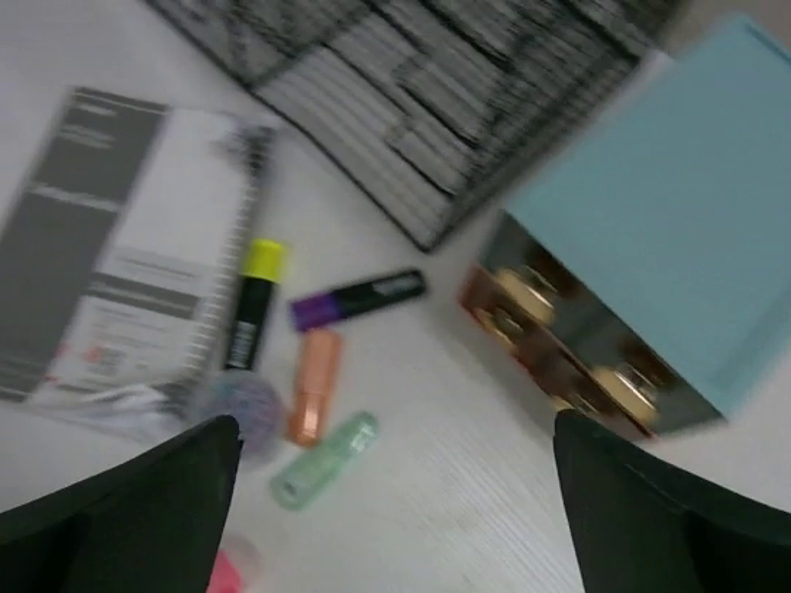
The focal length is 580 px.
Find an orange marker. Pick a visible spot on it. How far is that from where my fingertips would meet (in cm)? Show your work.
Where the fingertips would meet: pixel (395, 426), depth ≈ 14.9 cm
Orange marker: pixel (315, 384), depth ≈ 40.7 cm
Ahead = object depth - fingertip depth = 40.7 - 14.9 = 25.8 cm
Right of the fingertips ≈ -6.6 cm
Down from the fingertips ≈ 0.4 cm
Total distance = sqrt(ahead^2 + right^2 + down^2) = sqrt(25.8^2 + (-6.6)^2 + 0.4^2) = 26.6 cm
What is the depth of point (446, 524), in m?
0.400
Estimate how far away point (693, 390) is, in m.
0.294
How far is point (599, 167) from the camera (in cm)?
32.6
